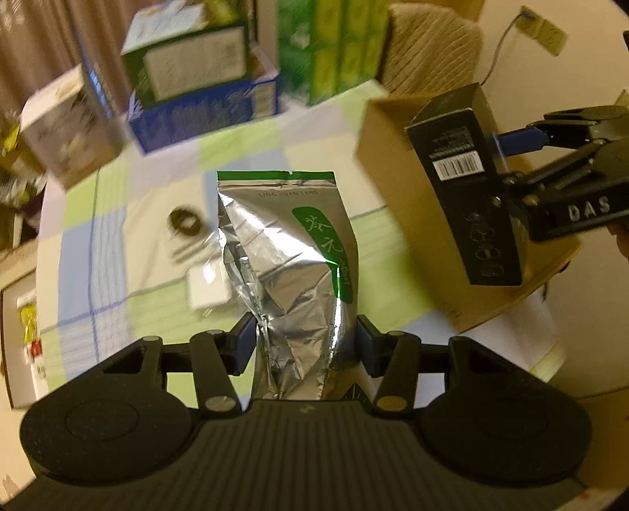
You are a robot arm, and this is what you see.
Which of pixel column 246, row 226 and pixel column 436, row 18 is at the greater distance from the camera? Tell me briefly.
It would be pixel column 436, row 18.
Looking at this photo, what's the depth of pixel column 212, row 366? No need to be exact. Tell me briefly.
Depth: 8 centimeters.
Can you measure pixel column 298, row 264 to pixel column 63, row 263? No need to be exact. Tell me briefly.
Straight line: 47 centimeters.
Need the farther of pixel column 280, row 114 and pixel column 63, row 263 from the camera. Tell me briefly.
Probably pixel column 280, row 114.
